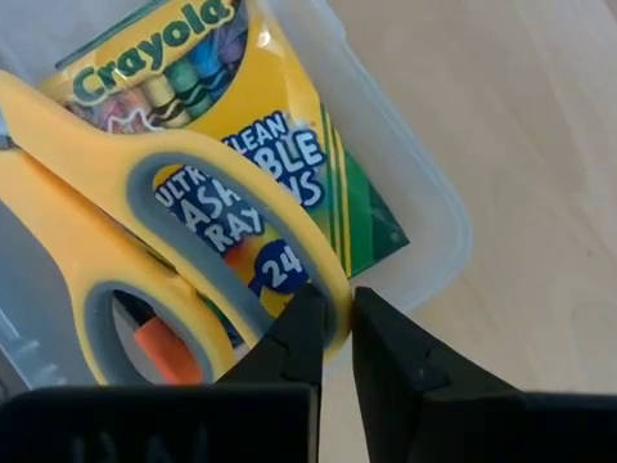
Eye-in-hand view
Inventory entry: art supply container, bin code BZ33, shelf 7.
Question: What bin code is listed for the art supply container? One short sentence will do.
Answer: The bin code listed is BZ33.

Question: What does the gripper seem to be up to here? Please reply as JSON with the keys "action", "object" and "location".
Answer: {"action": "gripping", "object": "yellow and grey scissors", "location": "over a clear plastic container"}

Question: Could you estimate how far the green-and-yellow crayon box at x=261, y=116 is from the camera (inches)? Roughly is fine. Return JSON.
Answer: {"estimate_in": 4}

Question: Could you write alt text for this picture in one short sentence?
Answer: A black gripper holds the handle of yellow scissors above a clear container with a Crayola crayon box inside.

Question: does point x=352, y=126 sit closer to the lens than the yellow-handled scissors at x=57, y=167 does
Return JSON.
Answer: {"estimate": false}

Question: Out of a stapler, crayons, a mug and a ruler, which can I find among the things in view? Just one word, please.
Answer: Crayons

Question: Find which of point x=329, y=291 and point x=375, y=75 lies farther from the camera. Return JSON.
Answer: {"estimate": "point x=375, y=75"}

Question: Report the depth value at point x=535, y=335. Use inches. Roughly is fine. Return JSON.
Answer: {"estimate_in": 6}

